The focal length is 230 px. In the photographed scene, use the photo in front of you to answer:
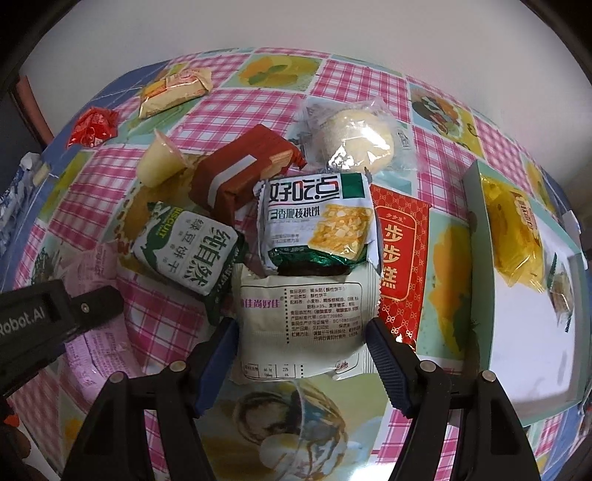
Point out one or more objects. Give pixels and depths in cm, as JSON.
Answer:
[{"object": "cream packet", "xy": [302, 315], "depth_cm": 10.6}]

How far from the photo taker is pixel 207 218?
0.395ft

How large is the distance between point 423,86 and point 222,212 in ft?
1.194

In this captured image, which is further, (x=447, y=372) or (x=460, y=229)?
(x=460, y=229)

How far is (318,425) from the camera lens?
104 millimetres

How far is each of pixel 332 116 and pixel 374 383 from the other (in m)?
0.186

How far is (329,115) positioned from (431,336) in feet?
0.587

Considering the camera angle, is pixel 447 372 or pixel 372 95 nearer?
pixel 447 372

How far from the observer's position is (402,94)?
0.228 meters

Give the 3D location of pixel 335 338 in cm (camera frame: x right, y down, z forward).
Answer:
(1.7, 3.8, 10.4)

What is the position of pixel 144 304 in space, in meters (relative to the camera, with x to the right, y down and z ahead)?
(-0.102, 0.029, 0.123)

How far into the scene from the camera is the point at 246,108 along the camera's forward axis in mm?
201

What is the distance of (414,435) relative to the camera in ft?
0.137

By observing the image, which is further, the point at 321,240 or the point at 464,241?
the point at 464,241

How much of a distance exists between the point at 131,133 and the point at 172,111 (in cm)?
5.8

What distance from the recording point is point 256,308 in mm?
107

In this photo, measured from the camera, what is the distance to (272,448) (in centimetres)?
9.6

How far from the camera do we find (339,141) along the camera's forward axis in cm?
14.0
